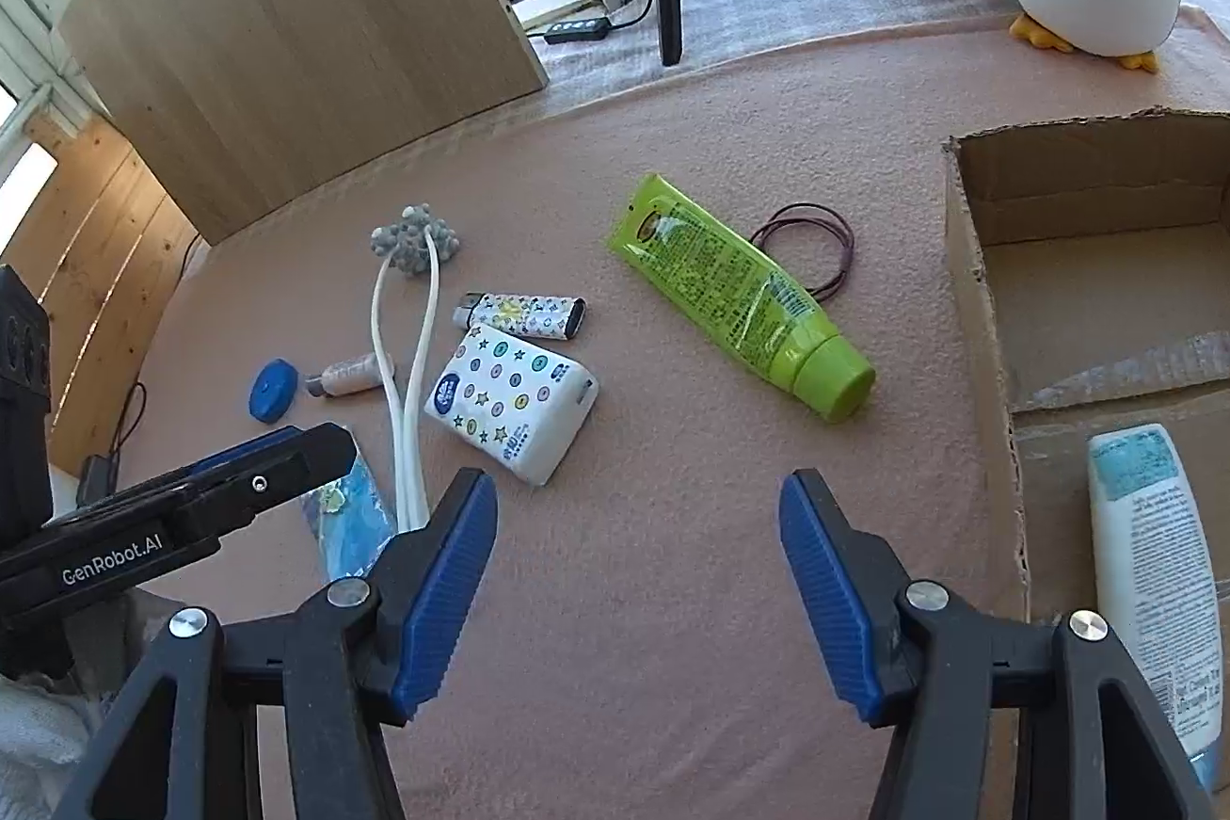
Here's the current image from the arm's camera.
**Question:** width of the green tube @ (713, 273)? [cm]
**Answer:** 4.2

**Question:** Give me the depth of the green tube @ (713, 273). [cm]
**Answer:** 25.3

